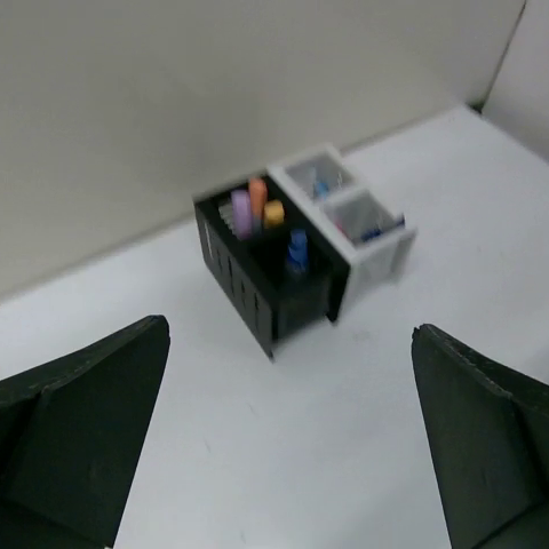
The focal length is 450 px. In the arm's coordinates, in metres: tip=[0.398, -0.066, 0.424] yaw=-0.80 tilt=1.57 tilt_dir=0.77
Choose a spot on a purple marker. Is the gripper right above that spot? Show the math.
Purple marker: at (240, 197)
Where the gripper would land: (282, 542)
Offset right in the picture: about -0.069 m
Offset up in the picture: about 0.358 m
Picture right, in the arm's axes = (cos(yaw), sin(yaw)) = (cos(-0.80), sin(-0.80)) = (0.697, -0.717)
Picture up, in the arm's axes = (-sin(yaw), cos(yaw)) = (0.717, 0.697)
Move = offset right * picture right + offset up * picture up = -0.069 * (0.697, -0.717) + 0.358 * (0.717, 0.697) = (0.209, 0.299) m
Goal = tip + move = (0.398, -0.066) + (0.209, 0.299) = (0.607, 0.233) m
Length of the move = sqrt(0.209^2 + 0.299^2) = 0.365 m
Lined up (within 0.02 m)? 0.365 >= 0.02, so no
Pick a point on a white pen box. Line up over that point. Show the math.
White pen box: at (372, 237)
Where the gripper would land: (282, 542)
Offset right in the picture: about 0.101 m
Offset up in the picture: about 0.327 m
Picture right, in the arm's axes = (cos(yaw), sin(yaw)) = (cos(-0.80), sin(-0.80)) = (0.697, -0.717)
Picture up, in the arm's axes = (-sin(yaw), cos(yaw)) = (0.717, 0.697)
Move = offset right * picture right + offset up * picture up = 0.101 * (0.697, -0.717) + 0.327 * (0.717, 0.697) = (0.305, 0.156) m
Goal = tip + move = (0.398, -0.066) + (0.305, 0.156) = (0.703, 0.090) m
Length of the move = sqrt(0.305^2 + 0.156^2) = 0.343 m
Lined up to begin with (within 0.02 m)? 0.343 >= 0.02, so no
